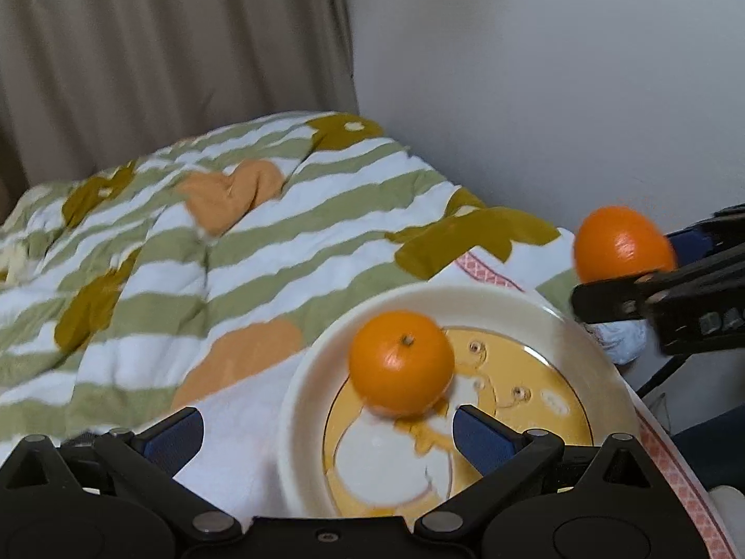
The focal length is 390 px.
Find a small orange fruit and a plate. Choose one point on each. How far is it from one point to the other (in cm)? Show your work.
Small orange fruit: at (401, 359), depth ≈ 19.4 cm
Plate: at (529, 367), depth ≈ 22.8 cm
Difference across the image ≈ 9.3 cm
Depth difference = 22.8 − 19.4 = 3.4 cm
Straight-line distance = √(difference across the image² + depth difference²) = √(9.3² + 3.4²) = 9.9 cm
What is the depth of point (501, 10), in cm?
50.0
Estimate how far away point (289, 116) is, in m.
1.002
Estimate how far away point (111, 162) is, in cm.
104.0
